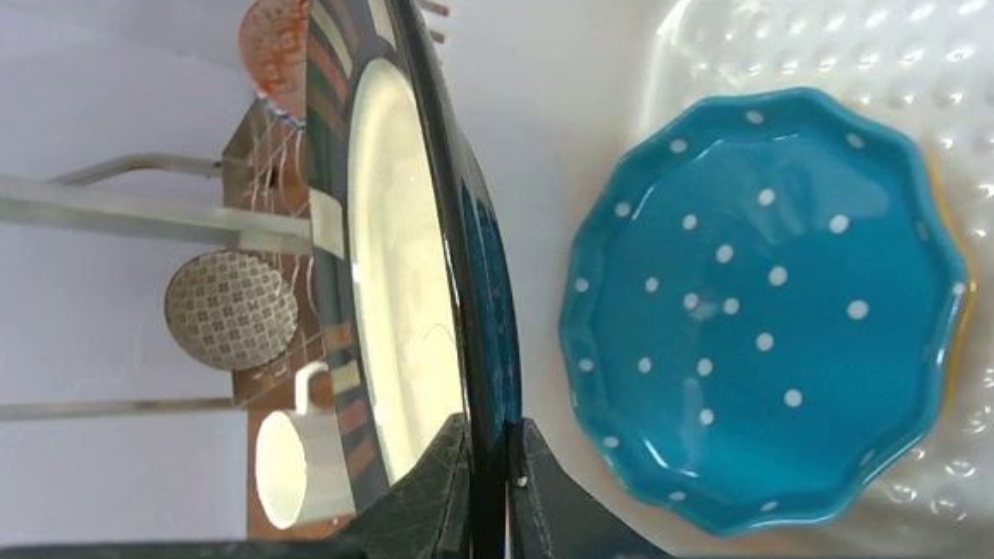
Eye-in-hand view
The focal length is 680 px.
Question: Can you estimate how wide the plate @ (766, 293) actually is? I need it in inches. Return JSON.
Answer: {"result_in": 7.5}

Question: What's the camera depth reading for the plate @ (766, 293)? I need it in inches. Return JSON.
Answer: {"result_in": 11.8}

